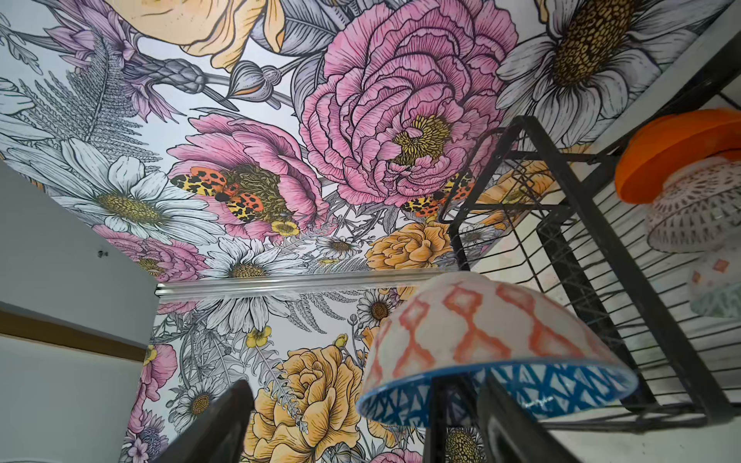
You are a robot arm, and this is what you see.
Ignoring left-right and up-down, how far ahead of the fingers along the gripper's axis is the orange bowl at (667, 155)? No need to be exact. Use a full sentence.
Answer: The gripper's remaining advance to be level with the orange bowl at (667, 155) is 21 cm.
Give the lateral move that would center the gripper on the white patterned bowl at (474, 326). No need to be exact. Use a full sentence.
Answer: Centering the tool tip on the white patterned bowl at (474, 326) calls for a sideways translation of 4 cm right.
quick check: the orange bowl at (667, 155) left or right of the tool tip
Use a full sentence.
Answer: From the hand's current position, the orange bowl at (667, 155) is to the right.
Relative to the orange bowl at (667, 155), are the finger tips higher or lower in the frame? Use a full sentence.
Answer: The finger tips are lower in the frame.
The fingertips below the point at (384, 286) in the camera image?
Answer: Yes.
